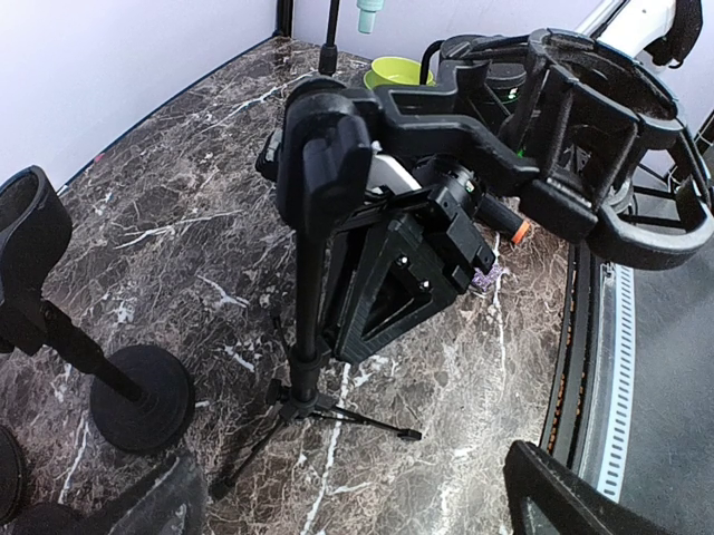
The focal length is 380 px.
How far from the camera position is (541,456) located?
77 millimetres

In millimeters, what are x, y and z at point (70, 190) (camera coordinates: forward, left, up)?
(455, 408, 116)

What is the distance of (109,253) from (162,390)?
0.200 meters

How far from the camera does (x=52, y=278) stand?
37.4 cm

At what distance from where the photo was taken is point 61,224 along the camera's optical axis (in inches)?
6.69

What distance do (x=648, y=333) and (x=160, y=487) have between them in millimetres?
591

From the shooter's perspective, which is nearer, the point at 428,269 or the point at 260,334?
the point at 428,269

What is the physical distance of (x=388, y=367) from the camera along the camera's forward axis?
0.372 metres

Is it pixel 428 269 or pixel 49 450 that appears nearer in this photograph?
pixel 428 269

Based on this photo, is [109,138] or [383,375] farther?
[109,138]

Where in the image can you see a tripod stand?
(307, 291)

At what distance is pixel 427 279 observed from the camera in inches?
8.53

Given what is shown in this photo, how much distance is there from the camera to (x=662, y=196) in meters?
0.604

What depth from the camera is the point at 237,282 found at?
1.332ft

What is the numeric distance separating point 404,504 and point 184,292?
12.13 inches

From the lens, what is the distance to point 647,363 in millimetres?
396

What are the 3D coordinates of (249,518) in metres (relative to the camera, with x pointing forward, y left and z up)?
(0.274, 0.084, -0.215)

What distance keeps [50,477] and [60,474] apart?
0.044 feet
